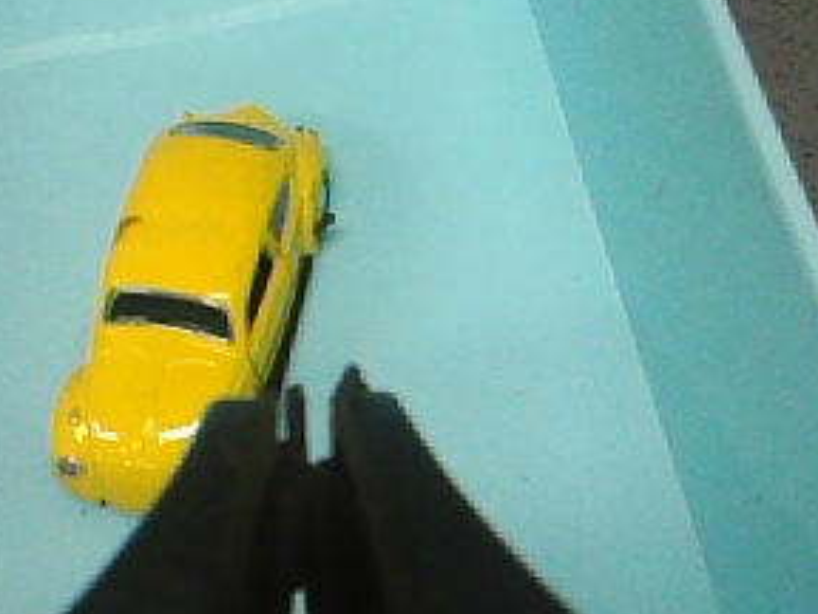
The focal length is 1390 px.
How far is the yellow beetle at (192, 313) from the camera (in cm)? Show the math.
True span ≈ 10.0 cm
Edge pixels: (125, 509), (263, 108)
Span in the image = √((263 - 125)² + (509 - 108)²) = 424 px
Distance from the camera = focal length × true span / span in the image = 1390 × 10.0 / 424 = 32.8 cm
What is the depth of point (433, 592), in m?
0.09
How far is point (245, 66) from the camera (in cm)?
38.2
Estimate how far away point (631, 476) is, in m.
0.31
